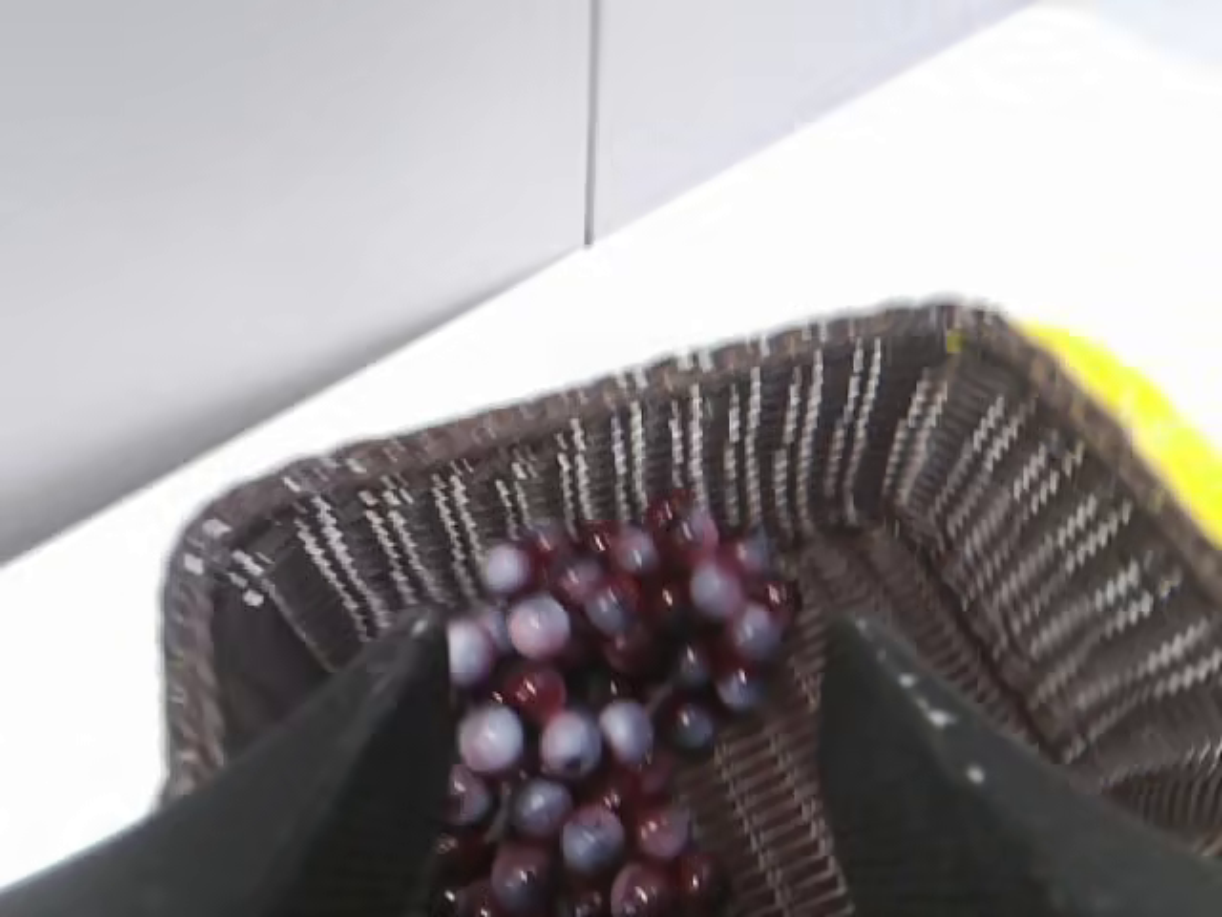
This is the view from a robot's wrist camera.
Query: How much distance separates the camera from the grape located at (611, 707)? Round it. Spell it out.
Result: Thirteen inches.
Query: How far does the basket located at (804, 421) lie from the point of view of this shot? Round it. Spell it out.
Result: Fourteen inches.
